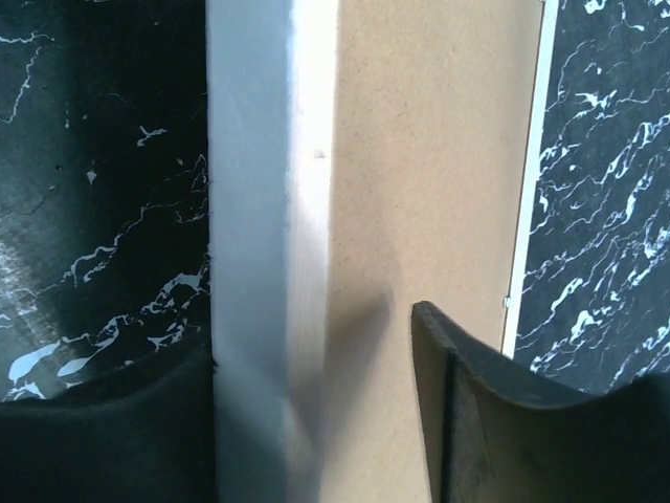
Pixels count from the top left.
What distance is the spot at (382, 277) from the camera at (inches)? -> 6.0
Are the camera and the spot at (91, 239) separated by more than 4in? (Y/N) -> Y.
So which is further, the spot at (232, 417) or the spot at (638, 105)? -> spot at (638, 105)
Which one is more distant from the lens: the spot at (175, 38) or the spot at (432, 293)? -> spot at (175, 38)
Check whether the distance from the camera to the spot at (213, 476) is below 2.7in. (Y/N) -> N.
